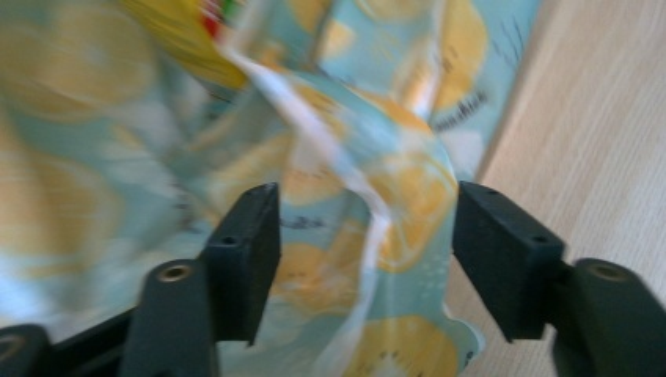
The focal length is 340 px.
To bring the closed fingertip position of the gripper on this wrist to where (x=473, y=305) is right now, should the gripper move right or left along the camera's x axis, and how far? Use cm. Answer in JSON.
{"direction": "right", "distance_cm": 4.6}

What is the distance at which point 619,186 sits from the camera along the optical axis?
13.6 centimetres

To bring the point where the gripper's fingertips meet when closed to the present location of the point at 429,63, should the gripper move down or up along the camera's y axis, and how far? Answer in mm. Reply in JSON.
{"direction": "up", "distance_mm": 60}

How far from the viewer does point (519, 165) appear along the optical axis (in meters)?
0.145

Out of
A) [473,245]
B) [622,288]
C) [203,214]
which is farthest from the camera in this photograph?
[203,214]

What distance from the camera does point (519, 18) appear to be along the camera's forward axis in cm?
15.1

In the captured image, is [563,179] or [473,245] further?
[563,179]

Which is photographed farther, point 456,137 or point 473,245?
point 456,137

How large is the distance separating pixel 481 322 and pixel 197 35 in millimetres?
150

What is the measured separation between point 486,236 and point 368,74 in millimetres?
84

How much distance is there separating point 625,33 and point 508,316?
0.508 ft

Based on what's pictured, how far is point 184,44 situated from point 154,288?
10.1cm

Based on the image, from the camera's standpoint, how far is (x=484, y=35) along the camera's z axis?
14.6 centimetres

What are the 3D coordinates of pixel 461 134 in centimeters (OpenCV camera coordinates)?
(5.4, -2.3, 14.3)

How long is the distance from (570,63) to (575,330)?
0.457 ft

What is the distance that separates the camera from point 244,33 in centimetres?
12.1

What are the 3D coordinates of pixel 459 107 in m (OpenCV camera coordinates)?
(0.054, -0.035, 0.146)

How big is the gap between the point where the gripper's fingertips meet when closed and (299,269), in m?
0.034

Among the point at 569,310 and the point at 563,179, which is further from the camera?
the point at 563,179

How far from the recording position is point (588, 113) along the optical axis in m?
0.146

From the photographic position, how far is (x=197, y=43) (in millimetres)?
124

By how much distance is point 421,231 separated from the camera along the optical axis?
0.329 ft

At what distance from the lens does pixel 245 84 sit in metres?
0.143

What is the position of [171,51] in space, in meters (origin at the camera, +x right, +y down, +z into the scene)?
(-0.065, -0.056, 0.137)

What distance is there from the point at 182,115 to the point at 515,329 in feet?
0.537

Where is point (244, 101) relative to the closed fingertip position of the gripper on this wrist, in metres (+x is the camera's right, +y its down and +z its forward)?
(-0.048, -0.045, 0.033)

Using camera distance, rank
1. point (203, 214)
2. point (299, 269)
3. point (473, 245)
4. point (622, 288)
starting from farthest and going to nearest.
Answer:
point (203, 214)
point (299, 269)
point (473, 245)
point (622, 288)
